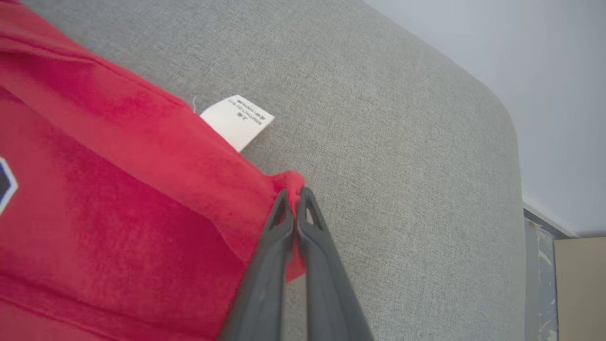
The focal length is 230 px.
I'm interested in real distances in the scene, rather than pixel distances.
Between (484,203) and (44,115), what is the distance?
35.9cm

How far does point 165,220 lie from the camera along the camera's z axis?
133 mm

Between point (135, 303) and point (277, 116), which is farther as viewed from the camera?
point (277, 116)

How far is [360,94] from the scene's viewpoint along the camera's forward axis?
0.689 ft

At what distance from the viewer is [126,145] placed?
0.421 ft

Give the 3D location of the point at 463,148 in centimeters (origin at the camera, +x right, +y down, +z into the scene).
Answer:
(17.5, -4.4, 25.2)

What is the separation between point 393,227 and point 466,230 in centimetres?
9.0

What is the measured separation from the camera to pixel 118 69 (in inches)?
5.18

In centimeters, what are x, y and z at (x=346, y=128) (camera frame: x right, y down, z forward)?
(3.6, -4.9, 19.3)

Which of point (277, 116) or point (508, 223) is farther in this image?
point (508, 223)

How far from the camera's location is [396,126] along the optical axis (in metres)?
0.217

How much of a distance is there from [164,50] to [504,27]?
50.2cm

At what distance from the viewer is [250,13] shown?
0.191 m

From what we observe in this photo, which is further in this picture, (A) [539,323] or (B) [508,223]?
(A) [539,323]

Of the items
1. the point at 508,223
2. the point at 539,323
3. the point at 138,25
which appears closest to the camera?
the point at 138,25

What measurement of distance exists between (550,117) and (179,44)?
0.673 meters

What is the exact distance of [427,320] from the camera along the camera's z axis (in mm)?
178

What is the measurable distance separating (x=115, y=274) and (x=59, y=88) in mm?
108

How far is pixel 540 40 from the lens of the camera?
35.9cm

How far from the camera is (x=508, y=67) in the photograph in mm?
413

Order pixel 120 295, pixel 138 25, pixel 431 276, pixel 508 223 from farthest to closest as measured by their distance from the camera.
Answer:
pixel 508 223
pixel 431 276
pixel 138 25
pixel 120 295

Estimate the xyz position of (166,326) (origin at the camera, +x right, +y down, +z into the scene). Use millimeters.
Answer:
(-73, 74, 121)

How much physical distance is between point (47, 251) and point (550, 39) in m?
0.645
